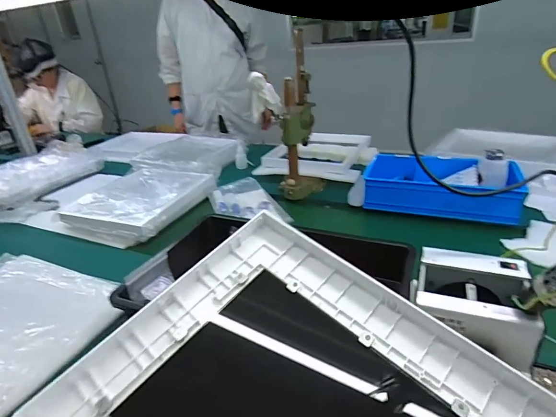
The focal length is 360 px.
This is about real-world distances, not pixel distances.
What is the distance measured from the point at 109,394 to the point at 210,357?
0.642 m

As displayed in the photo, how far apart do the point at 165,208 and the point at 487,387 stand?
2.566ft

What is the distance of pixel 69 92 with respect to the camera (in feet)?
6.806

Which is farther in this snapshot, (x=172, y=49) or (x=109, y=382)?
(x=172, y=49)

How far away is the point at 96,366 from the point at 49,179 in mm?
1120

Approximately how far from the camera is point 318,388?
3.114 feet

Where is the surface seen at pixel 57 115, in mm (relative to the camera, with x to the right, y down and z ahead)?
(-1254, -531, 2056)

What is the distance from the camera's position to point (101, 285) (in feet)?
2.340

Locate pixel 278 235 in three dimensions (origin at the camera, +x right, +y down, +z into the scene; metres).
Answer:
(0.000, 0.027, 0.367)

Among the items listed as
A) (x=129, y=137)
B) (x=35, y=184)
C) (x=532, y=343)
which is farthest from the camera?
(x=129, y=137)

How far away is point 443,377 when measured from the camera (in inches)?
10.41

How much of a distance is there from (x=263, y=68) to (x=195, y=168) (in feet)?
3.223

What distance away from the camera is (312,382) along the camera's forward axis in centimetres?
95.1

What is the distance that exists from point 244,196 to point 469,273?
2.205ft

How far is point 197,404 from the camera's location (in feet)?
2.729

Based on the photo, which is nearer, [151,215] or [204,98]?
[151,215]

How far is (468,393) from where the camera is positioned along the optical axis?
0.844ft

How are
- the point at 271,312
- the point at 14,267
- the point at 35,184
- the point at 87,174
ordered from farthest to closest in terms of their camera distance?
the point at 87,174
the point at 35,184
the point at 271,312
the point at 14,267

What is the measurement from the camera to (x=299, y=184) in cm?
100.3

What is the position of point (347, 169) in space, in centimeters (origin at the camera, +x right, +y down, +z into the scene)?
(21.0, -11.7, 109.6)

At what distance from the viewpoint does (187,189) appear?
0.994 meters

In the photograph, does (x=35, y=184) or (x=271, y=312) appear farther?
(x=35, y=184)

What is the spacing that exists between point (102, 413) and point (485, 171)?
90.6 centimetres
